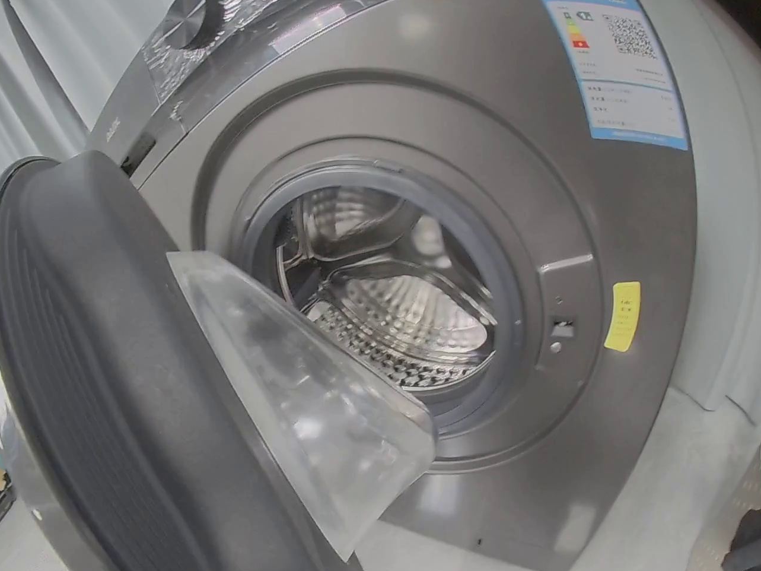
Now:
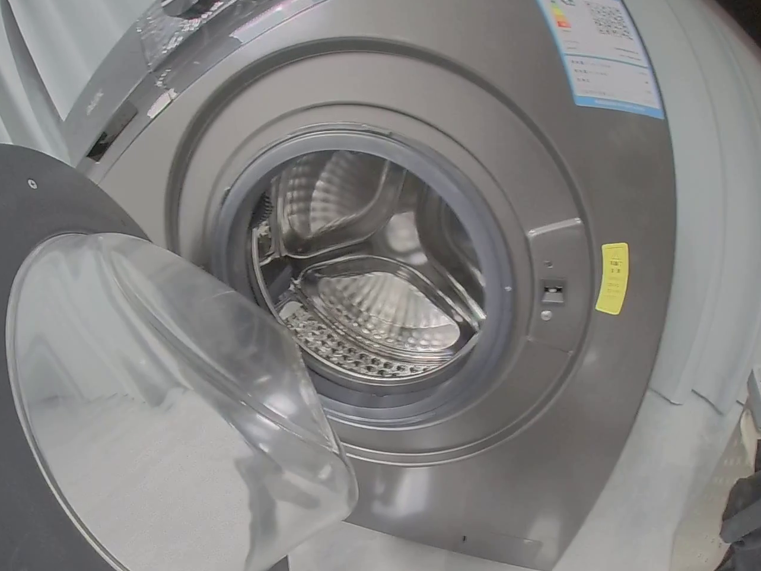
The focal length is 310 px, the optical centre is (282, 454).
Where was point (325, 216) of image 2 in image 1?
[352, 218]
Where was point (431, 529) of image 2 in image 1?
[451, 530]
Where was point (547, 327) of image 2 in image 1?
[556, 358]
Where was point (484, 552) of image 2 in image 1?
[500, 554]
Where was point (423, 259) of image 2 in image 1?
[448, 263]
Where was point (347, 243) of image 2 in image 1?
[374, 247]
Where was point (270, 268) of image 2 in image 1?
[297, 272]
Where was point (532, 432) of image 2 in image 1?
[542, 451]
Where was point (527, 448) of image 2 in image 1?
[537, 465]
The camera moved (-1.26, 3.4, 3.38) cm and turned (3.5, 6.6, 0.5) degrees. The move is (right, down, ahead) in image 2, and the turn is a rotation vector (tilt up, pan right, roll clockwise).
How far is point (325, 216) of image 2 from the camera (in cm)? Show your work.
Same point in image 1: (352, 218)
Lens distortion: too large to triangulate
Depth ≈ 47.4 cm
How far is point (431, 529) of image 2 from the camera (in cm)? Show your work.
Same point in image 1: (451, 530)
Lens distortion: too large to triangulate
Depth ≈ 46.5 cm
